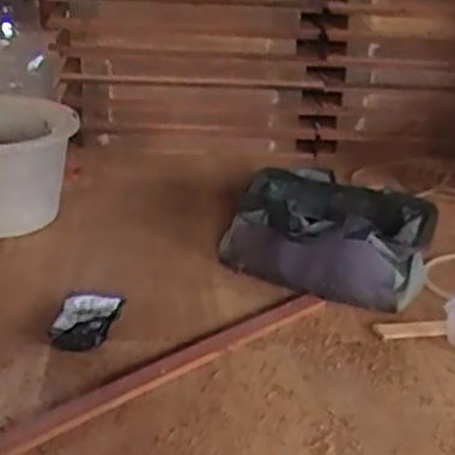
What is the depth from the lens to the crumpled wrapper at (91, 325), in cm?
100.6
